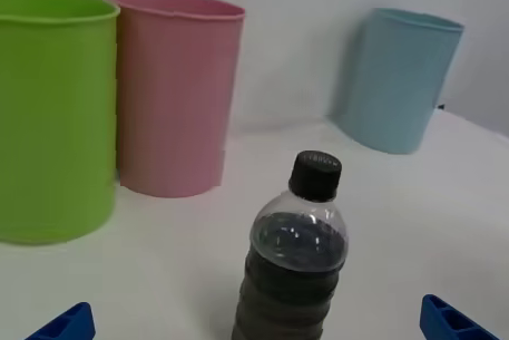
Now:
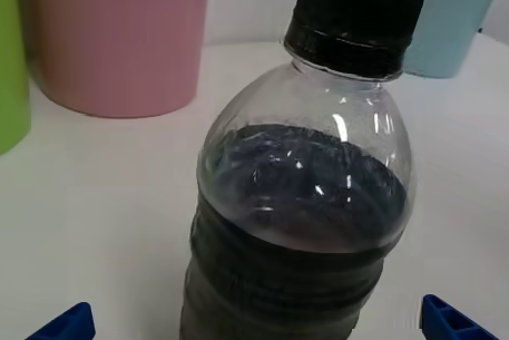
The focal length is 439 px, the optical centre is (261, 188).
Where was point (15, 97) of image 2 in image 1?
[112, 188]
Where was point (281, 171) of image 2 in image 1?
[288, 237]
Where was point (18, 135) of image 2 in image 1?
[112, 212]
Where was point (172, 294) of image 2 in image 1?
[223, 310]
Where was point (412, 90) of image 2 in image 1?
[382, 165]
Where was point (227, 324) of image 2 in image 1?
[265, 309]
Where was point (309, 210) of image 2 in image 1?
[301, 253]
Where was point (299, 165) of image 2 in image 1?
[296, 235]
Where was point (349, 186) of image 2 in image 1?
[317, 243]
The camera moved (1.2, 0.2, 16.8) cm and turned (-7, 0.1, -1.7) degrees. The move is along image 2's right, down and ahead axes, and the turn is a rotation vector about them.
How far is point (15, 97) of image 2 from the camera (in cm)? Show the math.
Same point in image 1: (112, 188)
Lens distortion: small
With the camera's turn undone = (112, 188) rotated by (7, -0.1, 1.7) degrees = (111, 130)
Disparity in x = 111 - 15 = 96 px
Pixels from centre = 111 - 261 = -150 px
Depth = (focal length * move right - pixels from centre * move ahead) / disparity = (439 * 1.2 - (-150) * 16.8) / 96 = (526.8 - (-2520)) / 96 = 3046.8 / 96 = 31.7 cm
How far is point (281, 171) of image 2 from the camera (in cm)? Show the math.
Same point in image 1: (288, 237)
Lens distortion: small
With the camera's turn undone = (288, 237) rotated by (7, -0.1, 1.7) degrees = (286, 184)
Disparity in y = 184 - 171 = 13 px
Pixels from centre = 184 - 188 = -4 px
Depth = (focal length * move down - pixels from centre * move ahead) / disparity = (439 * 0.2 - (-4) * 16.8) / 13 = (87.8 - (-67.2)) / 13 = 155 / 13 = 11.9 cm
